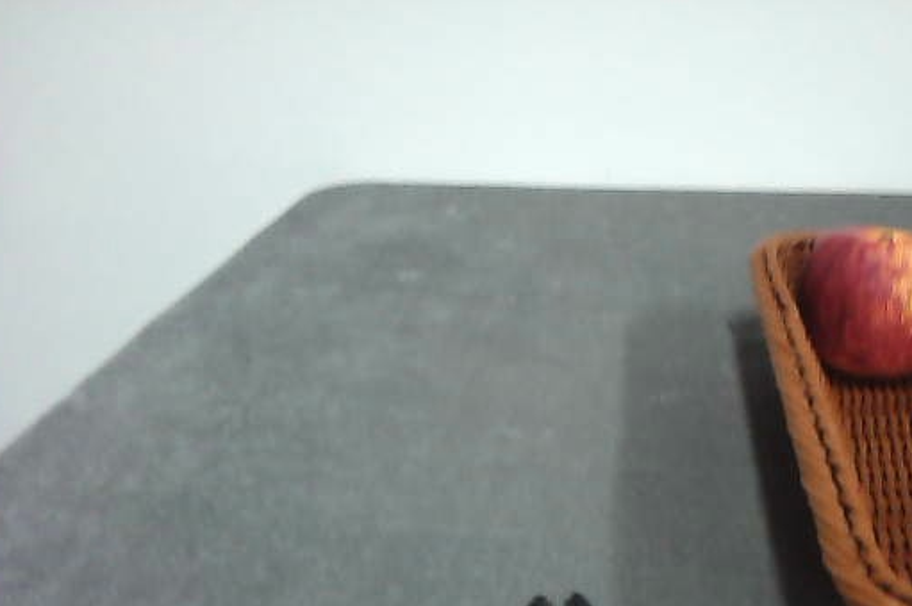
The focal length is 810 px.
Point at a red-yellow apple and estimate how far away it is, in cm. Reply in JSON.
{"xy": [877, 286], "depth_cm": 35.8}
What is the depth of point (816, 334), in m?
0.39
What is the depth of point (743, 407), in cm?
39.6
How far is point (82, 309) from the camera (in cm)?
79.3
